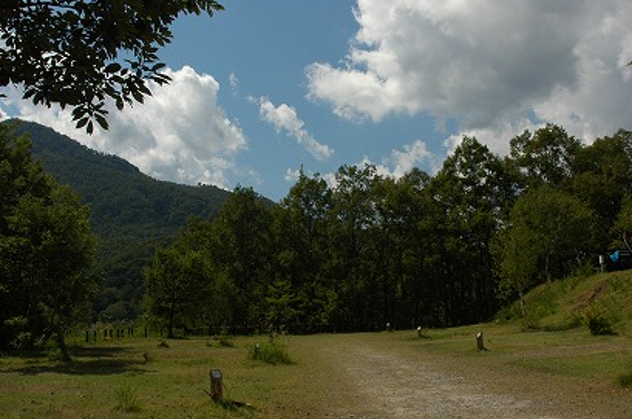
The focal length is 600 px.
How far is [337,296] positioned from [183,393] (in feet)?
162

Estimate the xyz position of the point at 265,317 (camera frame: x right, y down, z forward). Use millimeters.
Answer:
(-5501, 11850, 66404)

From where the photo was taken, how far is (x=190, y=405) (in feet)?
45.0

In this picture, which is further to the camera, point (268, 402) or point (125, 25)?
point (268, 402)

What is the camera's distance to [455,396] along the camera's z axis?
14.7 metres

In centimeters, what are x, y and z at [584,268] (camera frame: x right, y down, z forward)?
(2000, 437, 4361)

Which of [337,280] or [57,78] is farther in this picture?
[337,280]

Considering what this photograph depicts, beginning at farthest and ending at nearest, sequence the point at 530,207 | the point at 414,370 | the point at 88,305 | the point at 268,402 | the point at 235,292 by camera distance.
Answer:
the point at 235,292, the point at 530,207, the point at 88,305, the point at 414,370, the point at 268,402

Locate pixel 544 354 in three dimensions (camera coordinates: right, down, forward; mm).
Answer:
(8519, 5412, 21904)

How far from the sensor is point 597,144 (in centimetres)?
6344

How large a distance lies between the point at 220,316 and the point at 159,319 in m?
9.34

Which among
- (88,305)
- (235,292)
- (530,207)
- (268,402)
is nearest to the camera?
(268,402)

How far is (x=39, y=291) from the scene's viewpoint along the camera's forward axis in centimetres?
2784

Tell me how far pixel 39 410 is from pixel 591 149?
62370 mm

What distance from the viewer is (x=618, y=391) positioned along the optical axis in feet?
44.0

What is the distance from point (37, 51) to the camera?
435 centimetres

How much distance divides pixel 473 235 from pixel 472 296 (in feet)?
37.8

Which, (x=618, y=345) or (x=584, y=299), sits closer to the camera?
(x=618, y=345)

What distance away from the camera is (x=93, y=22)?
4.52 meters

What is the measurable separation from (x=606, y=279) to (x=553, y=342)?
1358 centimetres

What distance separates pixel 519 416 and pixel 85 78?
10.7 meters

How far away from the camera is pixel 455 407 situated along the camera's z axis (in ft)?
43.5

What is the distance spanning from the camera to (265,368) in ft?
76.4
